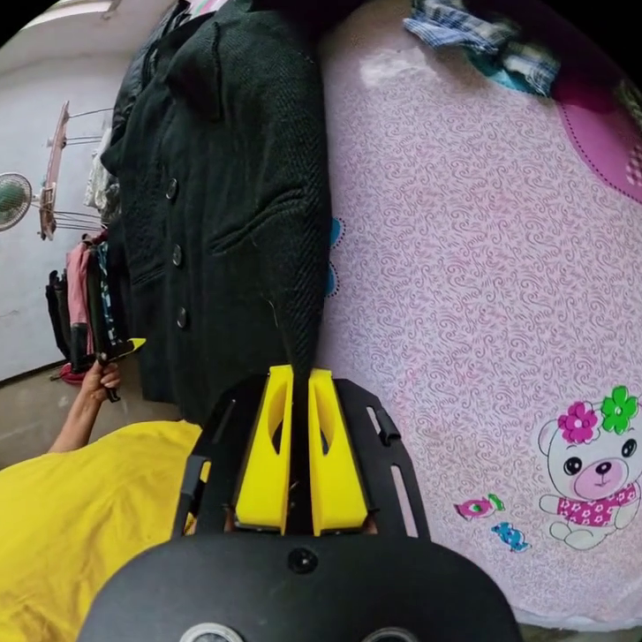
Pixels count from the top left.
Is the distance from the camera to the spot at pixel x=496, y=428 smaller than the distance from the camera to the spot at pixel x=411, y=412?
(A) No (B) Yes
-> (B)
distance from camera to the spot at pixel x=507, y=439?
(A) 13.9 cm (B) 7.5 cm
-> (A)
Work out whether the spot at pixel x=200, y=570 or the spot at pixel x=428, y=228 is the more distant one.
(A) the spot at pixel x=428, y=228 (B) the spot at pixel x=200, y=570
-> (A)
For this image, determine the depth of the spot at pixel x=441, y=336.
(A) 17.1 cm (B) 27.4 cm
-> (A)
